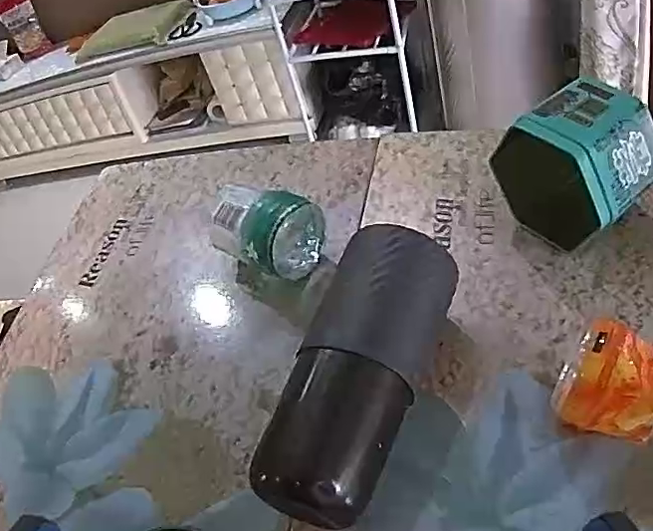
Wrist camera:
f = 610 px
Operator: How far off is pixel [233, 121] from whoever took this picture? Roughly is fine.
Robot: About 76 inches from the camera.
Operator: How far does the camera sit from pixel [117, 83]? Roughly is fine.
Robot: Roughly 74 inches.
Operator: Measure the straight-line distance from pixel [233, 121] to pixel [126, 281]. Roughly is fine.
Robot: roughly 58 inches
Operator: How far is pixel [126, 281] from where the picture was taken? Roughly is fine.
Robot: Around 21 inches.
Operator: Tell me the distance from the viewpoint to pixel [301, 228]. Roughly is fine.
Robot: Its depth is about 18 inches.
Operator: Tell me the distance between pixel [102, 26] and pixel [384, 348]. Roughly is fine.
Robot: Straight line: 78 inches.
Operator: Figure out the depth difference between pixel [102, 26] and the closer pixel [5, 386]
Roughly is fine.
Robot: The gap is 56 inches.
